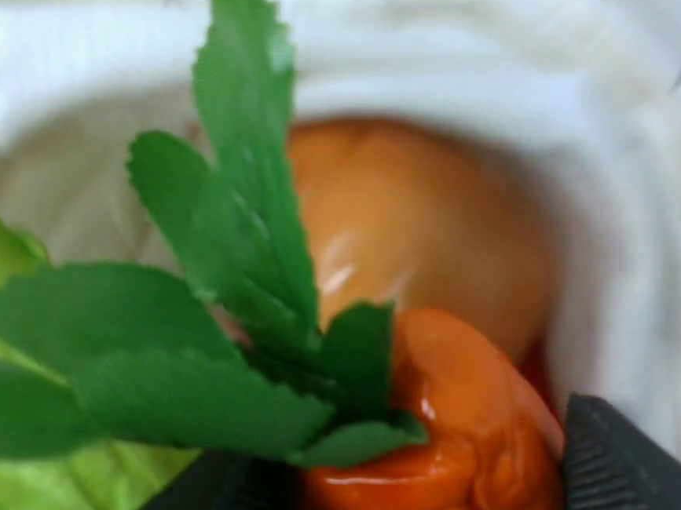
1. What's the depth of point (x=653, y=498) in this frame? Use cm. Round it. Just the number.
8
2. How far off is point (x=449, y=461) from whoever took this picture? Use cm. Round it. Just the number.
9
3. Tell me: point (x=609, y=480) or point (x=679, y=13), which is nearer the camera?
point (x=609, y=480)
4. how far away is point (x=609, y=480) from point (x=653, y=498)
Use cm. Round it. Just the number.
1
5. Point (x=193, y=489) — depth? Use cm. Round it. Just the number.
9
